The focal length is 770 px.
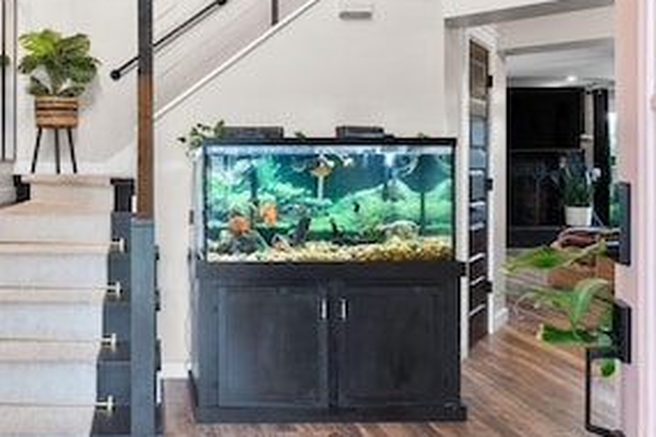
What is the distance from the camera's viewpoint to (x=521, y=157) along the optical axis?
13.1 metres

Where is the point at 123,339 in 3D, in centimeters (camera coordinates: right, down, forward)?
(-99, 59, 364)

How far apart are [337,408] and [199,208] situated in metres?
1.27

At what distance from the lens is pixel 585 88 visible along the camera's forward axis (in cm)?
1314

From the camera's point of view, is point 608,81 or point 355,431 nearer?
point 355,431

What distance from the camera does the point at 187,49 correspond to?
223 inches

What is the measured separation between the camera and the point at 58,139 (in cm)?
552

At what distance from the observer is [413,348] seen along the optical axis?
4.27 m

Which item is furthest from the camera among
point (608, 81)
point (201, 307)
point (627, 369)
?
point (608, 81)

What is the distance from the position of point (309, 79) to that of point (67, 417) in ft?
8.01

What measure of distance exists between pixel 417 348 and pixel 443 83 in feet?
5.43

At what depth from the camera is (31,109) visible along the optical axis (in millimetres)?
5472

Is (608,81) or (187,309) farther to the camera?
(608,81)

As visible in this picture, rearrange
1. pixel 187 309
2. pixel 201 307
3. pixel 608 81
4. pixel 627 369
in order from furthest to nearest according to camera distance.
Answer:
pixel 608 81, pixel 187 309, pixel 201 307, pixel 627 369

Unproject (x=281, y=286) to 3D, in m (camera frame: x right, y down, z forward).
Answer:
(-0.26, 0.35, 4.08)

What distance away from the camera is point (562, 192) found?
43.1 ft

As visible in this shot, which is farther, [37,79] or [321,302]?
[37,79]

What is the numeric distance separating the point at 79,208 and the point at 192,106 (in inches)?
38.9

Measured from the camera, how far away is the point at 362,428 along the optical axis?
413 cm

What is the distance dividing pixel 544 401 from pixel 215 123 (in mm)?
2446

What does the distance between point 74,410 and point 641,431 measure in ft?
8.89

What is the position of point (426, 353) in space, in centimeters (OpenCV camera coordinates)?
(48, 69, 428)

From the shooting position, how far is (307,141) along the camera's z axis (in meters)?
3.97
